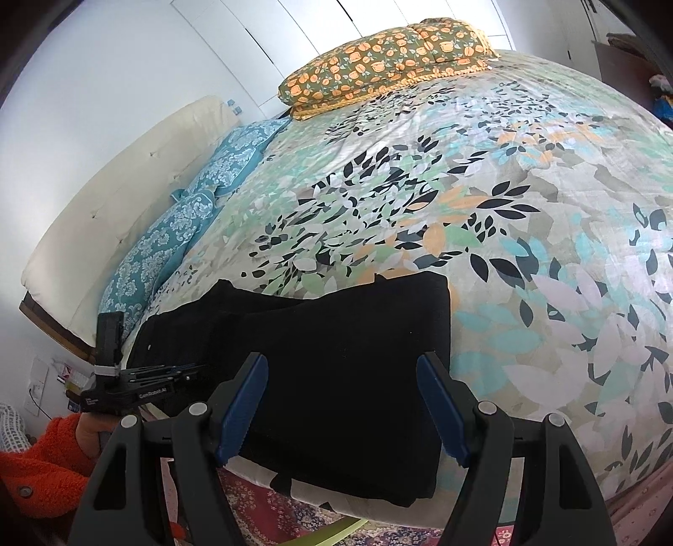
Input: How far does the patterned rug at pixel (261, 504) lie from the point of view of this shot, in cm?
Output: 57.0 cm
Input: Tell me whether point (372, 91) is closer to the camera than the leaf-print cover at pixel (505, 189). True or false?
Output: false
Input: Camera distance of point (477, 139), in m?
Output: 0.360 m
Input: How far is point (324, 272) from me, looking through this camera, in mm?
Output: 342 mm
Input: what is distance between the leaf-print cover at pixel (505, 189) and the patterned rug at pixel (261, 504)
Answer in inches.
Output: 38.4 in
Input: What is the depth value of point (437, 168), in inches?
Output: 14.4 in
